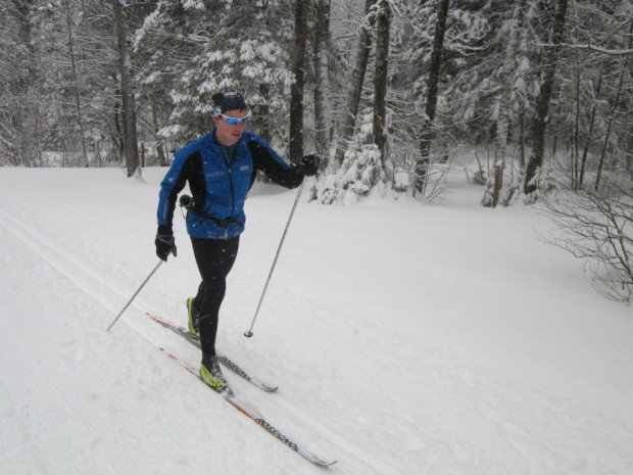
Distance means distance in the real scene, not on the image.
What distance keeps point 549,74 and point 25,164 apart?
35360 millimetres

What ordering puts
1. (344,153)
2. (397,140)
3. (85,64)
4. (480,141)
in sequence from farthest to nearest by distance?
(85,64)
(480,141)
(397,140)
(344,153)

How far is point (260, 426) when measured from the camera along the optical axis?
2.82 m

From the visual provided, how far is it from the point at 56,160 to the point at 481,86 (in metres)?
31.3

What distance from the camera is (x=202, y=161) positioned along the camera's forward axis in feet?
9.73

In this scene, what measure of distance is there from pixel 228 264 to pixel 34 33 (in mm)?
39700

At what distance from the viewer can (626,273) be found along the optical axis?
5215mm

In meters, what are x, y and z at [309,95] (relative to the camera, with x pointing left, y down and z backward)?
(0.30, -6.32, -17.22)

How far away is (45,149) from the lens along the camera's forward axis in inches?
1345

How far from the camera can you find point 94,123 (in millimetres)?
29078

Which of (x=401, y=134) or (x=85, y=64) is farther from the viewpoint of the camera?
(x=85, y=64)

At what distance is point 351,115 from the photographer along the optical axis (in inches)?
493

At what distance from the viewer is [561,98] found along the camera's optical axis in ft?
51.5

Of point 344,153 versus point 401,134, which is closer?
point 344,153

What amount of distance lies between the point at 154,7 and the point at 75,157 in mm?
16283

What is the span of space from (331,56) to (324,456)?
1739 centimetres

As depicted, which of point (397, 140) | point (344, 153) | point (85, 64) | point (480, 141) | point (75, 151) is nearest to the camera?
point (344, 153)

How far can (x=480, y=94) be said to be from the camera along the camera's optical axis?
17156 millimetres

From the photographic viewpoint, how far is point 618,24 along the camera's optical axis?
5699mm

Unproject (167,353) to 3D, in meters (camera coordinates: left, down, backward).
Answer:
(1.41, 1.10, -3.67)

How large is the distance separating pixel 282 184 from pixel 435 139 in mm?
12795

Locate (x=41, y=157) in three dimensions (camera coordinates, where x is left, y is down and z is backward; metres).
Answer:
(20.94, -6.06, -29.44)
